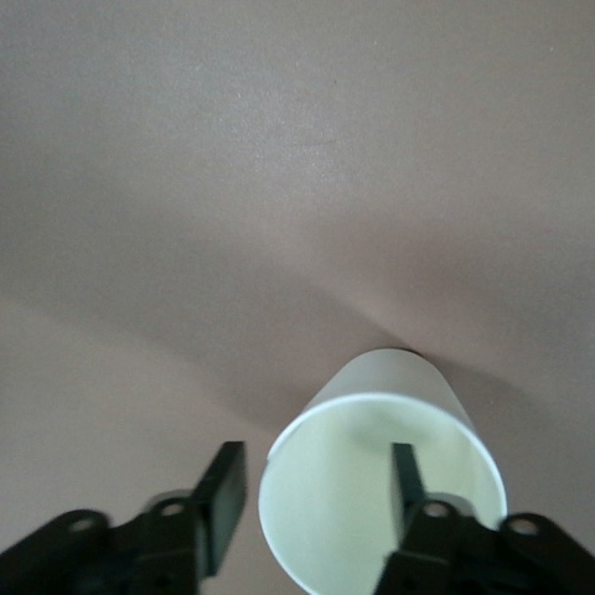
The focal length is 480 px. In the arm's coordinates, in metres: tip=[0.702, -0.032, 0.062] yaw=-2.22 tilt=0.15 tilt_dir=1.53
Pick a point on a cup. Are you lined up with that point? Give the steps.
Cup: pixel (379, 420)
Going straight down, the gripper lands at: (340, 410)
Offset right in the picture ≈ 0.018 m
Offset up in the picture ≈ -0.006 m
Picture right, in the arm's axes = (cos(yaw), sin(yaw)) = (cos(-2.22), sin(-2.22)) = (-0.605, -0.797)
Picture up, in the arm's axes = (-sin(yaw), cos(yaw)) = (0.797, -0.605)
Move = offset right * picture right + offset up * picture up = 0.018 * (-0.605, -0.797) + (-0.006) * (0.797, -0.605) = (-0.016, -0.011) m
Goal = tip + move = (0.702, -0.032) + (-0.016, -0.011) = (0.686, -0.043) m
Length of the move = sqrt((-0.016)^2 + (-0.011)^2) = 0.019 m
Lined up (within 0.02 m)? 0.019 < 0.02, so yes
